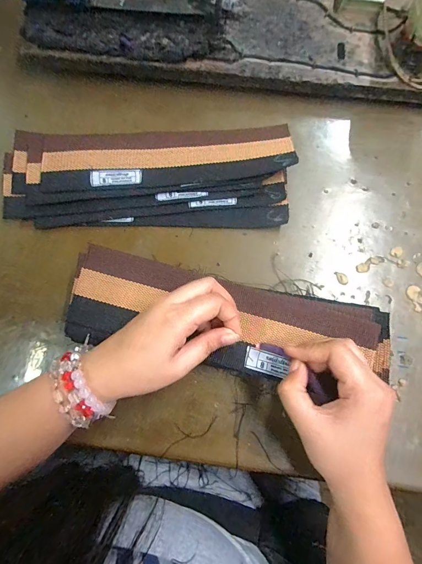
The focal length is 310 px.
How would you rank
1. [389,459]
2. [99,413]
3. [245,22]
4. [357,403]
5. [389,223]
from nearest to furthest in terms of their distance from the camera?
[357,403] < [99,413] < [389,459] < [389,223] < [245,22]

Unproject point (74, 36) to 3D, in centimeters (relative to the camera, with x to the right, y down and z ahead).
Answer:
(-16.0, -28.6, 36.1)

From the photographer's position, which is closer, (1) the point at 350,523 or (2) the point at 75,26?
(1) the point at 350,523

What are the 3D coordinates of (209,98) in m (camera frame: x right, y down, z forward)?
(-0.002, -0.219, 0.370)

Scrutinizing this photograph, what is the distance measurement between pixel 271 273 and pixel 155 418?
0.183m

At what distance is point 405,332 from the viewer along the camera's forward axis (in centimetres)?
31.0

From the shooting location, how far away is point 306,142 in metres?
0.363

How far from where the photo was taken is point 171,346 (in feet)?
0.750

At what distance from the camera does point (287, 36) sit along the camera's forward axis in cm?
36.9

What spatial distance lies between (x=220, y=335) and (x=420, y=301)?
0.217 metres

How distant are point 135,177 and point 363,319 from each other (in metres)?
0.275

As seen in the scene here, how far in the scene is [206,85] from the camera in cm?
36.8

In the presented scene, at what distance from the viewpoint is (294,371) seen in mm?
241

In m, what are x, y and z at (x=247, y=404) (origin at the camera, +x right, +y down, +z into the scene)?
(0.035, 0.117, 0.296)

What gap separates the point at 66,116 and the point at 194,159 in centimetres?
17.8

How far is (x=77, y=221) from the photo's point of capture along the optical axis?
34.7cm

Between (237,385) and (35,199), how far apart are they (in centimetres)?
29.7

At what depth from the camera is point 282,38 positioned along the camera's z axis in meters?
0.368

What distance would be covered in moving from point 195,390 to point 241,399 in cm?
4.5

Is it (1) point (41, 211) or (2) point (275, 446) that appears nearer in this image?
(2) point (275, 446)

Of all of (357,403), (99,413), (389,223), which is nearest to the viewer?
(357,403)

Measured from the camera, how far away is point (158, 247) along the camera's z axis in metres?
0.339

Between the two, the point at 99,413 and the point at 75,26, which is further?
the point at 75,26
